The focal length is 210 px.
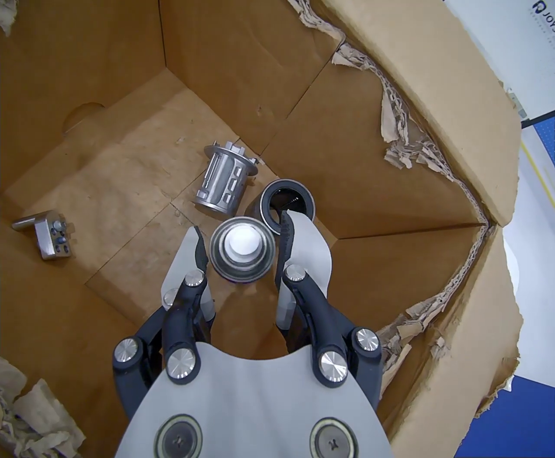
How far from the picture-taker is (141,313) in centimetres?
20.3

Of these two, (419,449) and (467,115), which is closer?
(419,449)

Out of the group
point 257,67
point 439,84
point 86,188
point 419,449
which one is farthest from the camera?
point 86,188

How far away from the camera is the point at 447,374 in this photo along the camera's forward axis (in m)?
0.104

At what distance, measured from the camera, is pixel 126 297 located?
0.200 m

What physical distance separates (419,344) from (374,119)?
135 millimetres

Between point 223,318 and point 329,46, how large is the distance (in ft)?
0.784

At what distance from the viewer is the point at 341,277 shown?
209 millimetres

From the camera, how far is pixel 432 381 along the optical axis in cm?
10.0

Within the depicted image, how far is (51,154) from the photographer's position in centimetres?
19.2

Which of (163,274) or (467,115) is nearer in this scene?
(467,115)

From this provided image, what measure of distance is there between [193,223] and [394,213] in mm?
191

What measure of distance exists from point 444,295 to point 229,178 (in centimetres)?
17.8

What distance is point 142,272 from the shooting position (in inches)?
8.13

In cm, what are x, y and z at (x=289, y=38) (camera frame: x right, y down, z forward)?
(1.8, -11.7, 12.5)

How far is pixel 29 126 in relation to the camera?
0.159 m

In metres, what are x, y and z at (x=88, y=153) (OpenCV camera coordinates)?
(-0.164, -0.071, 0.202)

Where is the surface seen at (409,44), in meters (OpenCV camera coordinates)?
(0.092, -0.113, 0.118)

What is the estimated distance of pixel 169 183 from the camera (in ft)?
0.728

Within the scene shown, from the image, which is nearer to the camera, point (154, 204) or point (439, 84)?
point (439, 84)

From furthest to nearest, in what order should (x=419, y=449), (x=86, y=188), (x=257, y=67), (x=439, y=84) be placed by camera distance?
(x=86, y=188) → (x=257, y=67) → (x=439, y=84) → (x=419, y=449)

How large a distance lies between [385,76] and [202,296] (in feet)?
0.491

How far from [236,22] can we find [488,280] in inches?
9.24
